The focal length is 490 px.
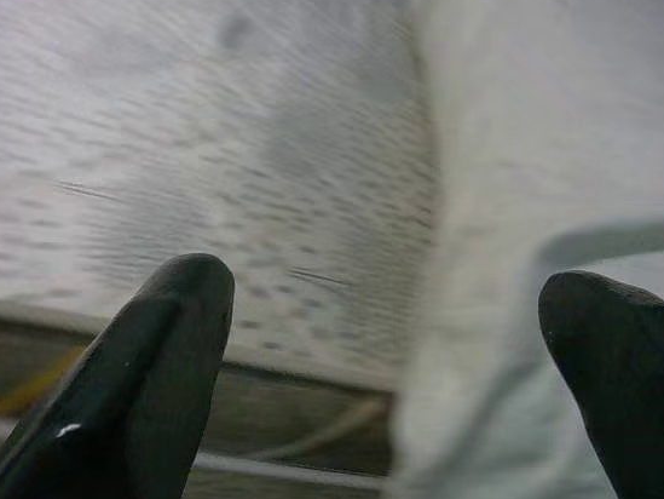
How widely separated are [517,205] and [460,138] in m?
0.09

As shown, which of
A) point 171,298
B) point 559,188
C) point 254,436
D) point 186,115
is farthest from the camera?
point 186,115

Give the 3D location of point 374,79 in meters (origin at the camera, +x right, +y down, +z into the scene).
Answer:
(0.045, -0.176, 0.513)

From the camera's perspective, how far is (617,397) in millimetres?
76

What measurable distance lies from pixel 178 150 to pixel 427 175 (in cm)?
20.1

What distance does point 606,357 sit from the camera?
0.08 meters

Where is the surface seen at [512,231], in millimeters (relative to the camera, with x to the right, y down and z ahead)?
(76, -7, 203)

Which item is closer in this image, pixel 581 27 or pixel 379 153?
pixel 581 27

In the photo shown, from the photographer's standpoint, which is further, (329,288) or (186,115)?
(186,115)

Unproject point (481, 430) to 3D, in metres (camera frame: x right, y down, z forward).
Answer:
(0.055, 0.066, 0.177)

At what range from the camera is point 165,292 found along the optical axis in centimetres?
8.0

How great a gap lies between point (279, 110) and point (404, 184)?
0.407 feet

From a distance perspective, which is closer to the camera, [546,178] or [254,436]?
[546,178]

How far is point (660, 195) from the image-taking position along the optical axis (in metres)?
0.20

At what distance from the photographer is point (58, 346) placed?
0.26 metres

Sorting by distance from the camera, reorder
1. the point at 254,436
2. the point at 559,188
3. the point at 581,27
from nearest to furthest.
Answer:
the point at 559,188 < the point at 254,436 < the point at 581,27

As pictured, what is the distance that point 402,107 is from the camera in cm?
48.9

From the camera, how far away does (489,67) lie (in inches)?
12.63

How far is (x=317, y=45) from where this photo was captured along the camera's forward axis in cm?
53.0

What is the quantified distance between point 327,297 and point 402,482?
0.14 metres

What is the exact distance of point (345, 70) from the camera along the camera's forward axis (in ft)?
1.67

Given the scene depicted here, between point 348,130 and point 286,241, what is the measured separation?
0.503ft

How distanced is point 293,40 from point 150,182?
26.9 centimetres
